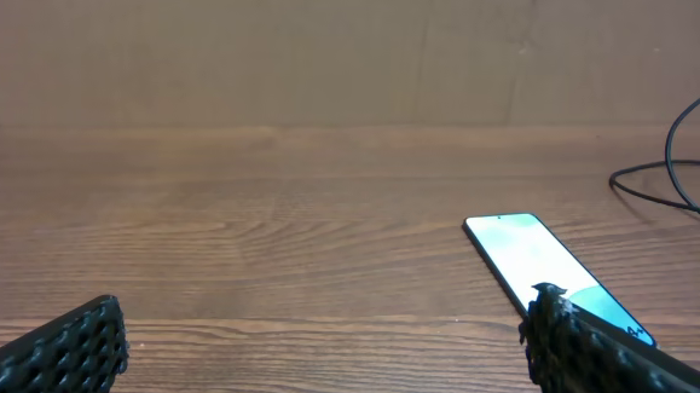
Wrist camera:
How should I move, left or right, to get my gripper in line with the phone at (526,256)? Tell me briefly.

Confirmed: right.

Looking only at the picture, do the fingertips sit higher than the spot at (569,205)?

No.

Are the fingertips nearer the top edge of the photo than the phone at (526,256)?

No.

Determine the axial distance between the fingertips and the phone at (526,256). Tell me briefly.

Still 20.6 cm.

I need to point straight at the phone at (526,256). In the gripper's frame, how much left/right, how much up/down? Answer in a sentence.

You'd move 18.6 cm right and 14.1 cm down.

